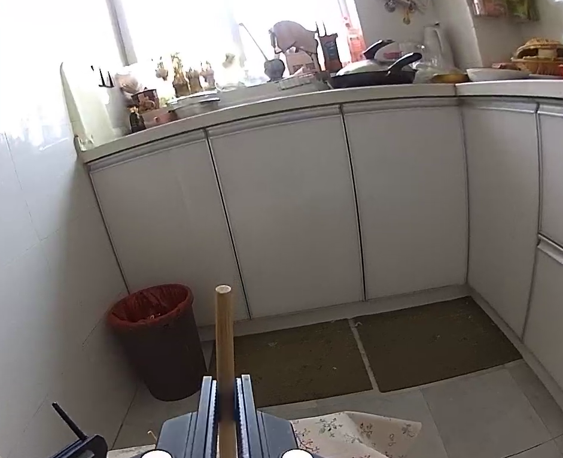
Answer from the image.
For the spot at (x=321, y=146) versus the spot at (x=432, y=39), closer to the camera is the spot at (x=321, y=146).
Of the spot at (x=19, y=328) and the spot at (x=420, y=65), nearest the camera position is the spot at (x=19, y=328).
Comparing the spot at (x=250, y=81) and the spot at (x=127, y=197), the smaller distance from the camera belongs to the spot at (x=127, y=197).
The depth of the spot at (x=91, y=30) is 1.23 m.
